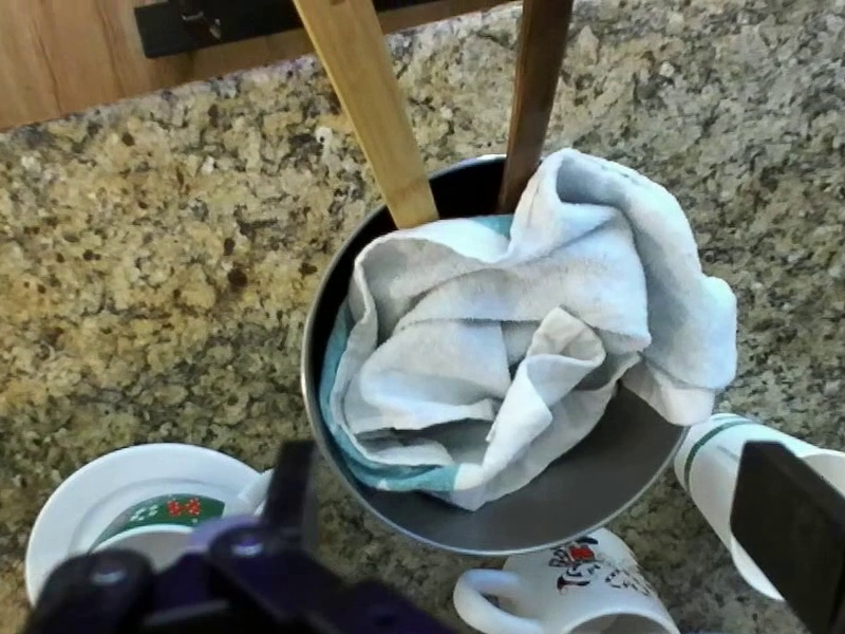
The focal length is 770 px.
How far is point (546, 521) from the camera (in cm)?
40.4
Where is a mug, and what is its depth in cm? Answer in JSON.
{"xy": [579, 582], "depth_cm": 46.4}
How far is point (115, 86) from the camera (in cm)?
122.4
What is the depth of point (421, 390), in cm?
37.7
